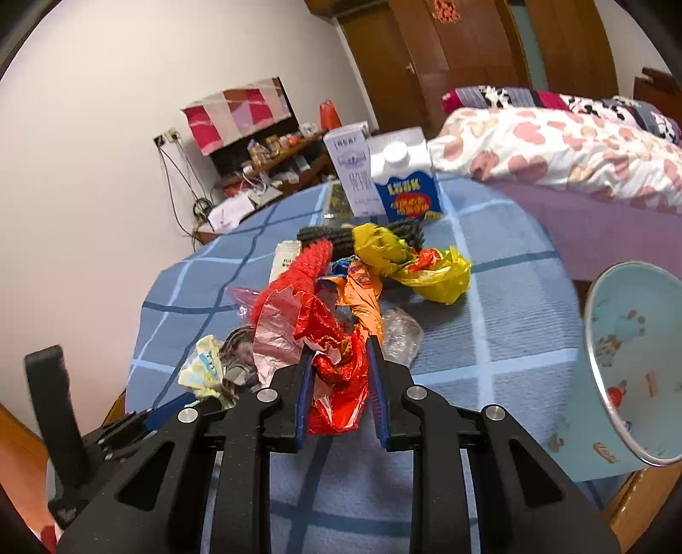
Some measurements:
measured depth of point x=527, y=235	0.22m
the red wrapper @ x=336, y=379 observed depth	0.11m
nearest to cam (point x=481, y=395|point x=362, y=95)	point x=481, y=395
